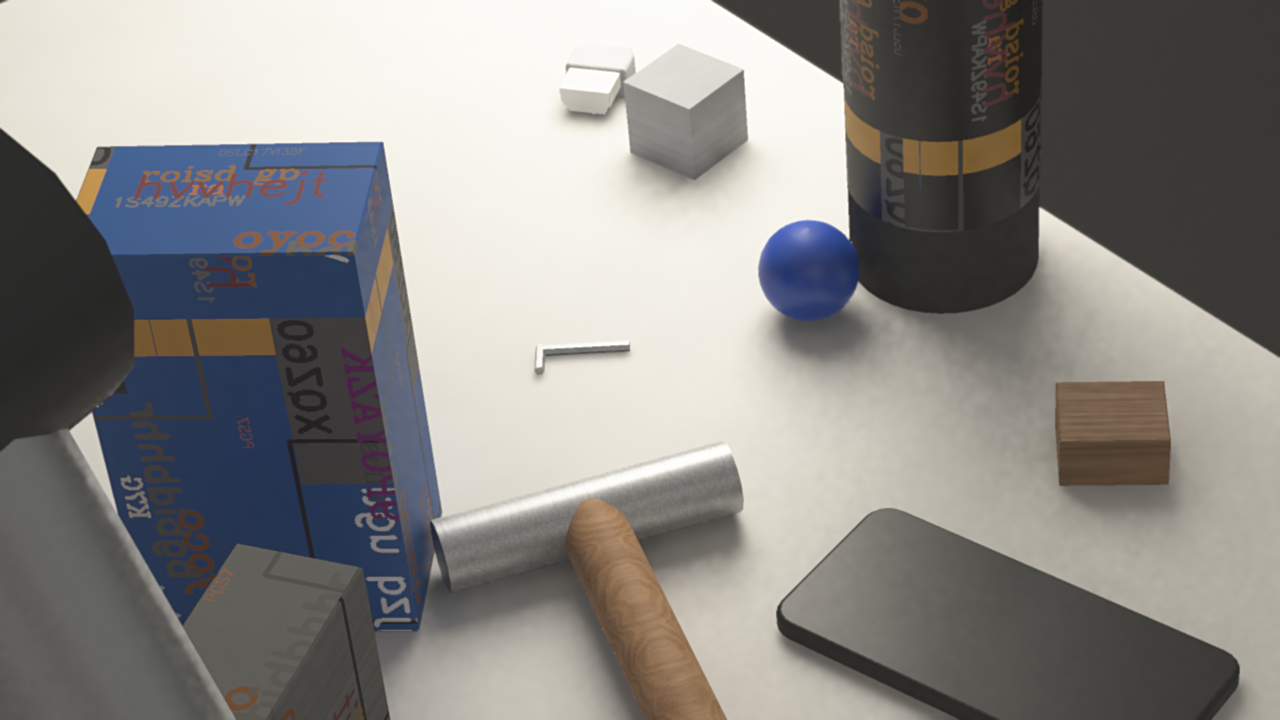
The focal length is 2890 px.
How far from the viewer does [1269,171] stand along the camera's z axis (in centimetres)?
230.9

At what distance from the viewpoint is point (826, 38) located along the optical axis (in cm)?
251.0

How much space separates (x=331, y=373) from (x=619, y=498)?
0.133 m

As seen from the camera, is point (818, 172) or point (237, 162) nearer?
point (237, 162)

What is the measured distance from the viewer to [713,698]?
3.124 feet

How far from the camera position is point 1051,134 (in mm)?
2372

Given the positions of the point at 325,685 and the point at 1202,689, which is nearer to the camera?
the point at 325,685

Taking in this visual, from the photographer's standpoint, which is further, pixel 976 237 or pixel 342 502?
pixel 976 237

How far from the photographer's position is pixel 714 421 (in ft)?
3.591

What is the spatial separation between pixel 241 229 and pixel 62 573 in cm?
40.3

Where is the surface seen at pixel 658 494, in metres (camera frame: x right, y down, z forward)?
(0.007, 0.048, 1.030)

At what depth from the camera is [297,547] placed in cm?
99.5

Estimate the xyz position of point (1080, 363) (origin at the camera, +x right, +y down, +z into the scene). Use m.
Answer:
(0.169, 0.001, 1.105)

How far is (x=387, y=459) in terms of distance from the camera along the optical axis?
96.6cm

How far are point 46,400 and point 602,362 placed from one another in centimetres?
60.7

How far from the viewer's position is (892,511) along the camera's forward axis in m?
1.035

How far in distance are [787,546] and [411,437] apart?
14.2 centimetres
